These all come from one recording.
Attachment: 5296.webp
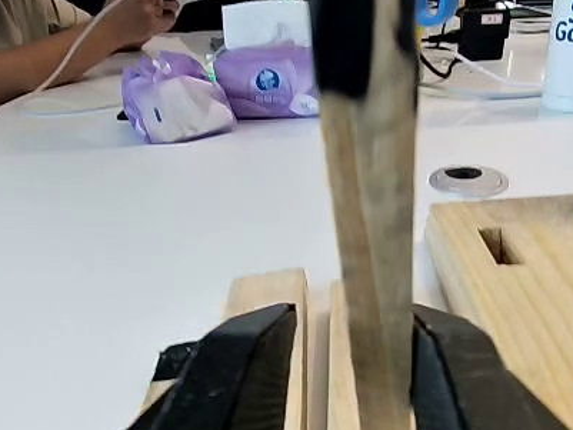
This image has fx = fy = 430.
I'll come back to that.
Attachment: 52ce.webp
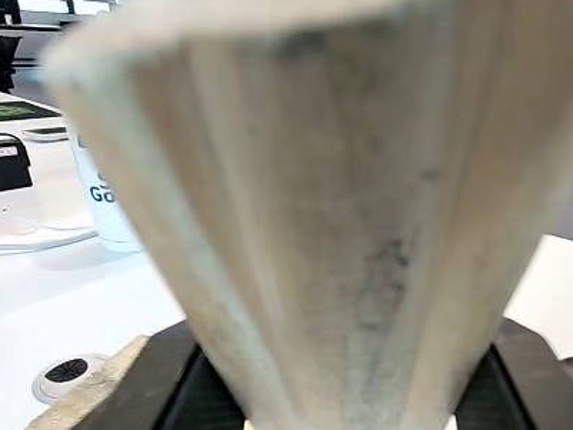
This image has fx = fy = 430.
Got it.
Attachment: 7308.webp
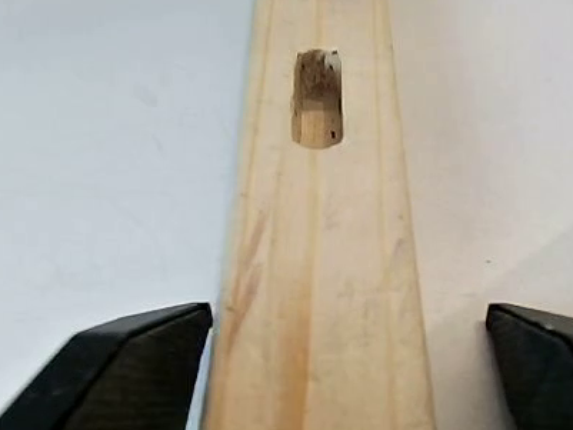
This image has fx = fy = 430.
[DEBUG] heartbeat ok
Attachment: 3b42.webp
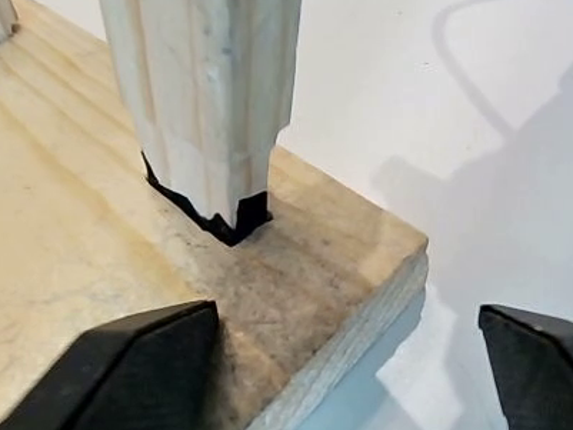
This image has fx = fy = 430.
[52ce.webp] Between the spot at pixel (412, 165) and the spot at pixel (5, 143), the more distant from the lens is the spot at pixel (5, 143).
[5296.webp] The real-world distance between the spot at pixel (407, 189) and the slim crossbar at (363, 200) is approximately 0.7 centimeters.
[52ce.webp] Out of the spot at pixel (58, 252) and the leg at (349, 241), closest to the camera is the leg at (349, 241).
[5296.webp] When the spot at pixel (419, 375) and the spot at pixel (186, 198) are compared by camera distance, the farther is the spot at pixel (186, 198).
